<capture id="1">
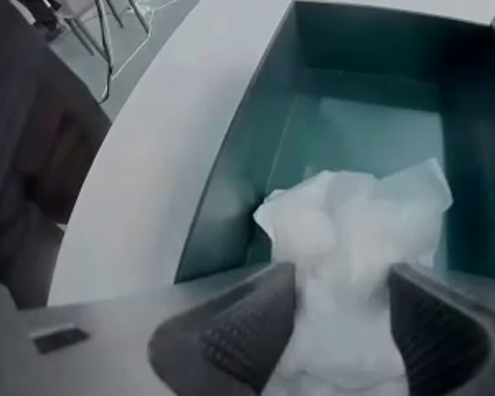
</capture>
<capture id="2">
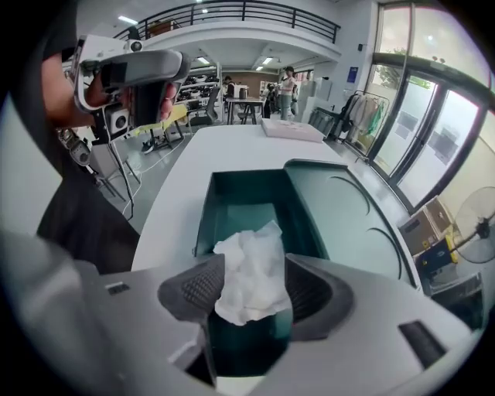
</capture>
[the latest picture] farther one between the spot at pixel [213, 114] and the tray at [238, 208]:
the spot at pixel [213, 114]
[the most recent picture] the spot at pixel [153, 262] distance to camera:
0.133 meters
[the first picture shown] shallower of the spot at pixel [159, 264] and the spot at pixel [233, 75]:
the spot at pixel [159, 264]
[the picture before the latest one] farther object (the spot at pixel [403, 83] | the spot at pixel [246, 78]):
the spot at pixel [246, 78]
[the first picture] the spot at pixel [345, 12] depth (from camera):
0.114 meters
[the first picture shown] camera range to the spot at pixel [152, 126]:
0.190 meters
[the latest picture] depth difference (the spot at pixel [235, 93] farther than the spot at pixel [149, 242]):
1.779 meters
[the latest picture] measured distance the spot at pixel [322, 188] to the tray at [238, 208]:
0.145 meters
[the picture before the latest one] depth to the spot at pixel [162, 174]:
0.174 meters
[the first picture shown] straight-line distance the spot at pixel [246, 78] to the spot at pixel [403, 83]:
0.120 meters
